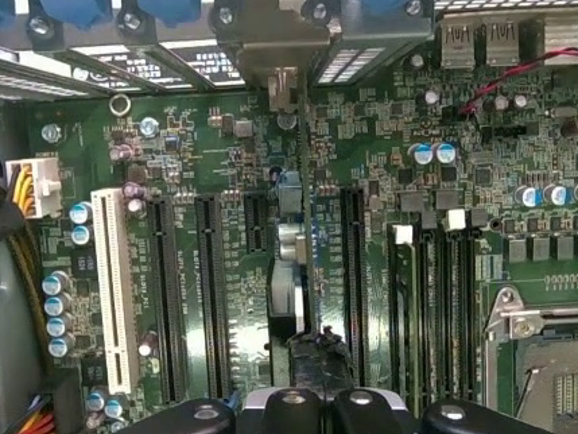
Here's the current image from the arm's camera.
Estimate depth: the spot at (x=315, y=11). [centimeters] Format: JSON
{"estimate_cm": 11.3}
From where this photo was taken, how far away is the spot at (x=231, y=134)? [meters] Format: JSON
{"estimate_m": 0.224}
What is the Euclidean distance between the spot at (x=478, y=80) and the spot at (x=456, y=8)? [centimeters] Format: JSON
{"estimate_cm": 4.6}
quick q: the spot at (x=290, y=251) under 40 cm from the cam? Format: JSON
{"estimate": true}
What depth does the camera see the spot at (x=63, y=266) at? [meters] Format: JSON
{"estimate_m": 0.230}
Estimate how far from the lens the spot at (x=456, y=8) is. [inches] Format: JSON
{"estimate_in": 7.1}
